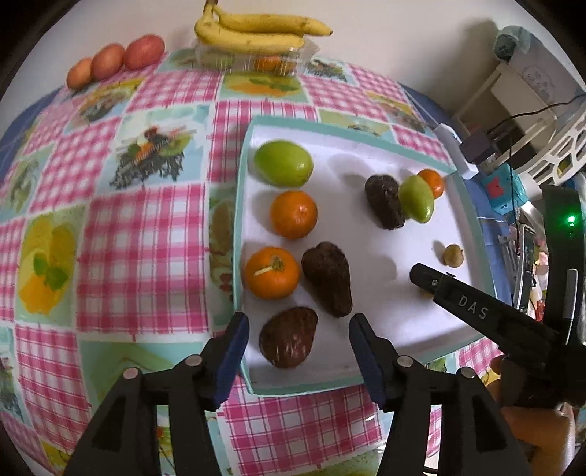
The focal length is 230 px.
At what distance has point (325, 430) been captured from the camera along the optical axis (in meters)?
0.14

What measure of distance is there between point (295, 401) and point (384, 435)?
9.7 cm

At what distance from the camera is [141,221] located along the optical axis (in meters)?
0.15

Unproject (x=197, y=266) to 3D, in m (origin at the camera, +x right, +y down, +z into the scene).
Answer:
(-0.074, 0.007, 0.158)

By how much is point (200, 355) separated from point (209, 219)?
121 mm

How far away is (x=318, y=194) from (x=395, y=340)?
0.15 meters

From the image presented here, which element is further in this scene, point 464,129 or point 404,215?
point 464,129

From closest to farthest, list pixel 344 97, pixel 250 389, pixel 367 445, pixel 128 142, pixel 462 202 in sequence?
pixel 250 389 → pixel 367 445 → pixel 128 142 → pixel 462 202 → pixel 344 97

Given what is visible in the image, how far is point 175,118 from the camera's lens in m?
0.19

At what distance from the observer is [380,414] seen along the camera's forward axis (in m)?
0.15

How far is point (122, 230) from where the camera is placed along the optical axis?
147 millimetres

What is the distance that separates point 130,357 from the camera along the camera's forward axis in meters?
0.12

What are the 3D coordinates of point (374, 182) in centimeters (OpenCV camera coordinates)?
(7.2, -7.0, 19.3)

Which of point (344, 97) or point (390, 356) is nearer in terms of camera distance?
point (390, 356)

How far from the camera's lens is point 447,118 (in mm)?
419

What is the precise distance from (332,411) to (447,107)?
771 millimetres

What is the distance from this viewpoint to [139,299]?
0.14 metres
